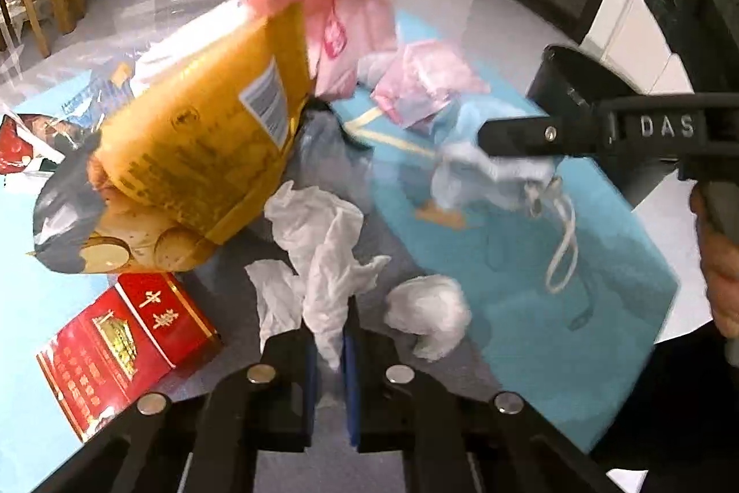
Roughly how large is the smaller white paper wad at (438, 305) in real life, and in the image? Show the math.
Physical size: about 3.4 cm
Edges: (406, 334), (460, 286)
Size in pixels = sqrt((460 - 406)^2 + (334 - 286)^2) = 72 px
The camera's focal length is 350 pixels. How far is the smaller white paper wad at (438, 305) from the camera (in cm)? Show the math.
Depth = focal length * physical size / size in pixels = 350 * 3.4 / 72 = 16.5 cm
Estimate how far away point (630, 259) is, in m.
0.21
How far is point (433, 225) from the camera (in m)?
0.22
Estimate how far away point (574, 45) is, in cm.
138.5
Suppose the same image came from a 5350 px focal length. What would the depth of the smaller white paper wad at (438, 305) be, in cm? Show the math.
Depth = focal length * physical size / size in pixels = 5350 * 3.4 / 72 = 252.6 cm
